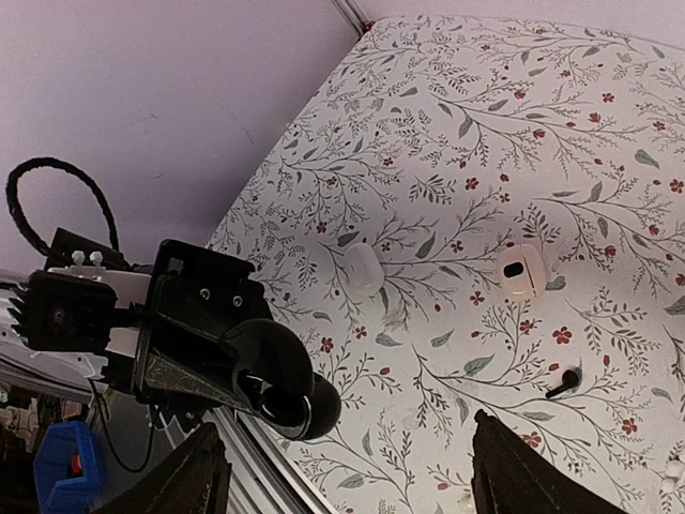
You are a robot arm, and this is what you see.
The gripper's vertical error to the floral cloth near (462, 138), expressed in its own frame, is 4 cm up.
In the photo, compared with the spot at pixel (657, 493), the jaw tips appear higher.
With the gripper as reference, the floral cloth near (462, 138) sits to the right.
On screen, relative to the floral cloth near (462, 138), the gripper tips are lower.
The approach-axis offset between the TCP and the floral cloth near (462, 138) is 39 cm.
